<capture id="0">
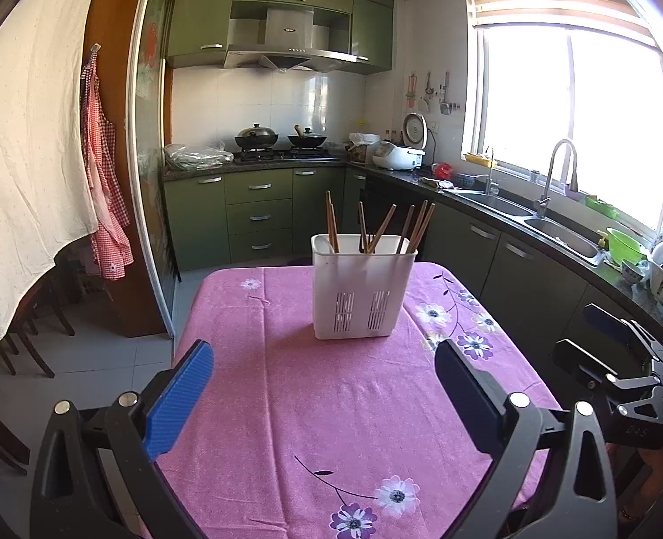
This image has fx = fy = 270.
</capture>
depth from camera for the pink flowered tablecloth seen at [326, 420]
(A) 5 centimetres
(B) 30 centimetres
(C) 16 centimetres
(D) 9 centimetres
B

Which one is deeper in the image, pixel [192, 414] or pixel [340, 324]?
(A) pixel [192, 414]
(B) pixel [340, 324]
B

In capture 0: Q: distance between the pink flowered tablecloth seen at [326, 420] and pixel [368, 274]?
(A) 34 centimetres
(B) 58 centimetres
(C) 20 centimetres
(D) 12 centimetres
C

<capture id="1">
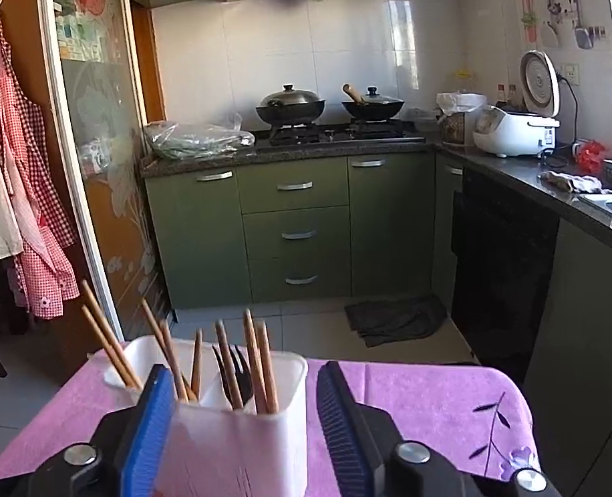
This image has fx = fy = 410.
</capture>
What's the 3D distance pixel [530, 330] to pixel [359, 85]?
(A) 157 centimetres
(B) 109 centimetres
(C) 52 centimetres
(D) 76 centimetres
A

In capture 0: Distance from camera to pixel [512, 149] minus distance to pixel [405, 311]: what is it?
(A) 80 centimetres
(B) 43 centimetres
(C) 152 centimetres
A

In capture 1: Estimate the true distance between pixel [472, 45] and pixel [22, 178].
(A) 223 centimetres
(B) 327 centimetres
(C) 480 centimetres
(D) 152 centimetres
A

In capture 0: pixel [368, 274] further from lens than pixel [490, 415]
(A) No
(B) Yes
B

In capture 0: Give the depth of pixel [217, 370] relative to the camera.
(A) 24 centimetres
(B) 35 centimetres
B

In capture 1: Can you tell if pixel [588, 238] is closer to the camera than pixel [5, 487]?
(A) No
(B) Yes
A

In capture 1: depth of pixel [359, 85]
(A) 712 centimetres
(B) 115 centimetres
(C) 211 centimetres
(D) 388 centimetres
C

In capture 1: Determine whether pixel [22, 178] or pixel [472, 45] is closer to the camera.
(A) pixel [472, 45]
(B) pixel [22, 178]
B

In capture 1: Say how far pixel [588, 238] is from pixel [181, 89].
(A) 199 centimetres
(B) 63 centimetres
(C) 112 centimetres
A

